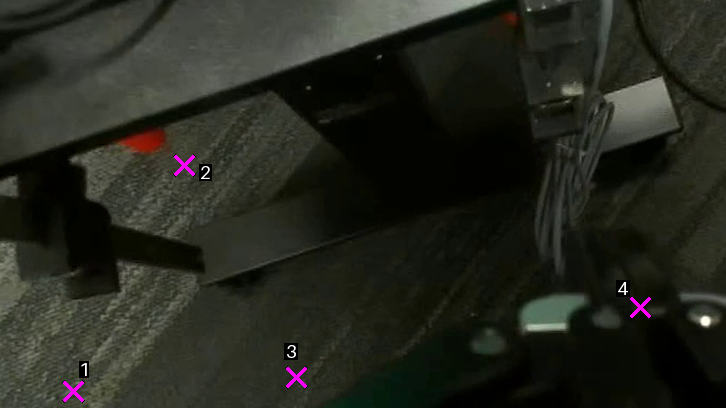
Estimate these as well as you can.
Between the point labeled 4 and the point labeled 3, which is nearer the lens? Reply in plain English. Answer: I'd say the point labeled 4.
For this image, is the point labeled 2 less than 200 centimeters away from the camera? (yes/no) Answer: Yes.
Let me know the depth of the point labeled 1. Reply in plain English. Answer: It's roughly 109.4 centimeters from the lens.
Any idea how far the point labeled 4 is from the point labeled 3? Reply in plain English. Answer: About 92.6 centimeters.
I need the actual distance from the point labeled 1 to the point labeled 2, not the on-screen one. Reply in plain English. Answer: Best guess: 32.2 centimeters.
